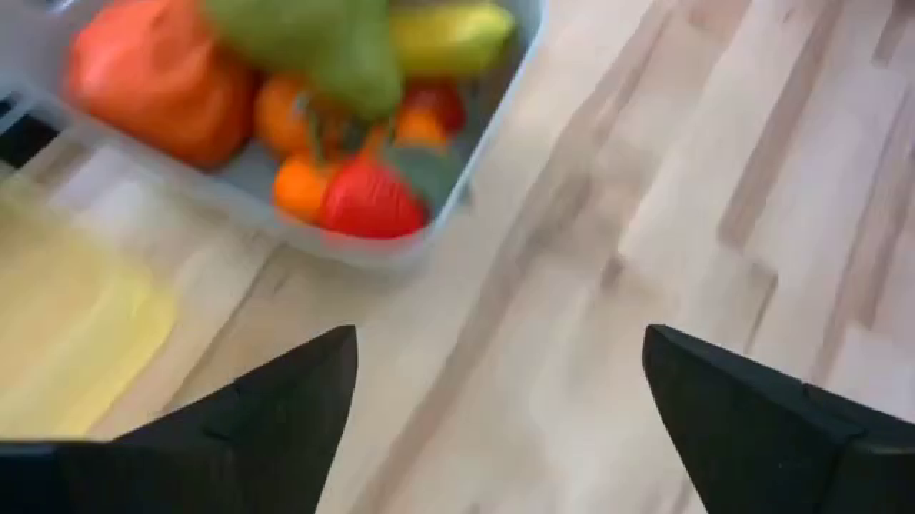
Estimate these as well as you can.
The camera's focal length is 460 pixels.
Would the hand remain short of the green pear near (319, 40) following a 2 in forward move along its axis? yes
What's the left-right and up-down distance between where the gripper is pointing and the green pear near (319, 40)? left by 2.5 in and up by 2.9 in
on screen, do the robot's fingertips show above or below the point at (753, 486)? above
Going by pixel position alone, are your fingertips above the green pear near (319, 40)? no
